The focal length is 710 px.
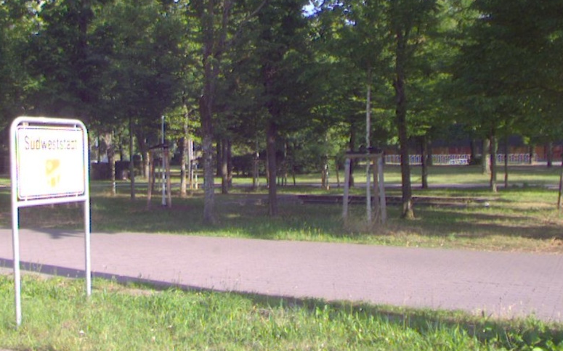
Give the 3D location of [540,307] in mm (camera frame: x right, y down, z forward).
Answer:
(2205, 1108, 6650)

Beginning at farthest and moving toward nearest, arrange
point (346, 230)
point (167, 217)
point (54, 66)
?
1. point (167, 217)
2. point (54, 66)
3. point (346, 230)

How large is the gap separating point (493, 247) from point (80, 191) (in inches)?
240

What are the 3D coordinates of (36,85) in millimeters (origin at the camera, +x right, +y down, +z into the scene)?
(-4452, -1574, 12453)

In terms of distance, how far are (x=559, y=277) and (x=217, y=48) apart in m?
7.61

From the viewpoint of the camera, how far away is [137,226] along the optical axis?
1271cm

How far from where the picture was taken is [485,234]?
11802 mm

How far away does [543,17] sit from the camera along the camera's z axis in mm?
10747

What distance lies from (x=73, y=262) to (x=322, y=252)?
3.29 m

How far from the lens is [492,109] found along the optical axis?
407 inches

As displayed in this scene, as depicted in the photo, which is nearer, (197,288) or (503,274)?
(197,288)

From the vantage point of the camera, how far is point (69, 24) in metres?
14.1

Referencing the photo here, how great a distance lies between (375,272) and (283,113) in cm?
874

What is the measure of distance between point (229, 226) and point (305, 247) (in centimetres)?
281

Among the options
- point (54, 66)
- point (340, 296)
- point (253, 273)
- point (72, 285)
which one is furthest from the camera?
point (54, 66)

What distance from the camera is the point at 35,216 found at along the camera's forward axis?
15376 millimetres

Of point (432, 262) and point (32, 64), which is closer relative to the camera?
point (432, 262)

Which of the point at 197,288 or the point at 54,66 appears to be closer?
the point at 197,288

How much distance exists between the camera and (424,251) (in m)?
9.83

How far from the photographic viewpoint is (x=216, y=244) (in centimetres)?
1043

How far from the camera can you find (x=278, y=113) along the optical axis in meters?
16.5

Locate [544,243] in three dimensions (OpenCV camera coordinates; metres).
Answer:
(3.67, 0.93, 10.90)

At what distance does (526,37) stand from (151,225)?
690cm
